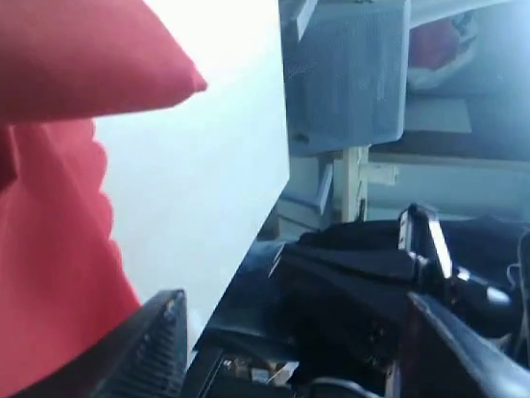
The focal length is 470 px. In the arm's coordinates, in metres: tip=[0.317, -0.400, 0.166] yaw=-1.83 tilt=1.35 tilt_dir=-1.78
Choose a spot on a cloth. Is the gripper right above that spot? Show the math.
Cloth: pixel (47, 184)
Going straight down, the gripper lands: left of the picture
Error right in the picture ~ 0.110 m
Error up in the picture ~ -0.004 m
Picture right, in the arm's axes = (cos(yaw), sin(yaw)) = (cos(-1.83), sin(-1.83)) = (-0.256, -0.967)
Picture up, in the arm's axes = (-sin(yaw), cos(yaw)) = (0.967, -0.256)
Move = error right * picture right + error up * picture up = 0.110 * (-0.256, -0.967) + (-0.004) * (0.967, -0.256) = (-0.032, -0.105) m
New position = tip + move = (0.317, -0.400) + (-0.032, -0.105) = (0.285, -0.505) m
Distance to move = sqrt((-0.032)**2 + (-0.105)**2) = 0.110 m
Lined up (within 0.02 m)? 0.110 >= 0.02, so no
